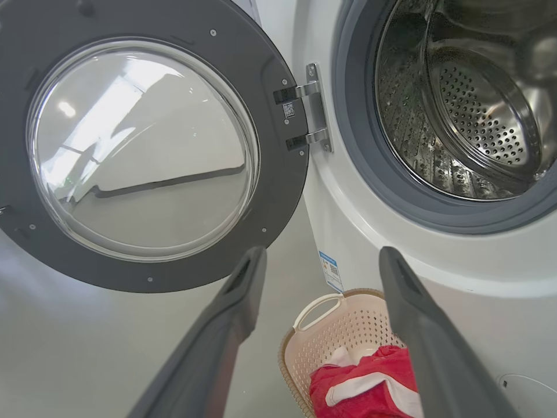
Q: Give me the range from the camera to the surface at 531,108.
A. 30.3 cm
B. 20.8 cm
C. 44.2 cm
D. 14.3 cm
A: C.
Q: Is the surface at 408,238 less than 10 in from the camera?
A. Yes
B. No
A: B.
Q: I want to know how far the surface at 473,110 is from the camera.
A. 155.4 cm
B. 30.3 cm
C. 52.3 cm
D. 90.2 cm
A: C.
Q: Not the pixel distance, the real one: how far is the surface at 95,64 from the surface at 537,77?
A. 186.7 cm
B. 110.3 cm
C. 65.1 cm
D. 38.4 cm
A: C.
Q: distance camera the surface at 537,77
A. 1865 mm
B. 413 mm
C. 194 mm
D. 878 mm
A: B.
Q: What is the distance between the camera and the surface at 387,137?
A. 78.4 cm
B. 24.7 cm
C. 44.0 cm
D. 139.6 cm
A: C.
